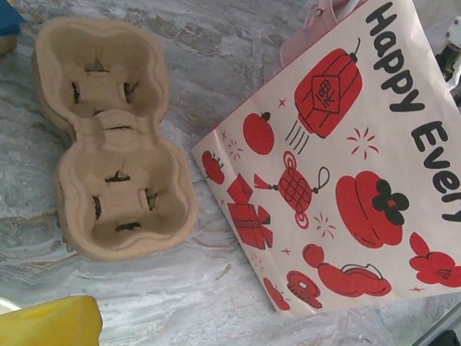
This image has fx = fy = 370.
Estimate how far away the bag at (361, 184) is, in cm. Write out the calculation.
Physical size ≈ 19.2 cm
Edge pixels: (294, 60), (422, 296)
Apparent size = √((422 − 294)² + (296 − 60)²) = 268 px
Depth = focal length × physical size / apparent size = 370 × 19.2 / 268 = 26.5 cm
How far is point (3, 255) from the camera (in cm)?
28.7
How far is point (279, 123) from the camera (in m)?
0.292
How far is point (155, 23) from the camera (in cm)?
43.1
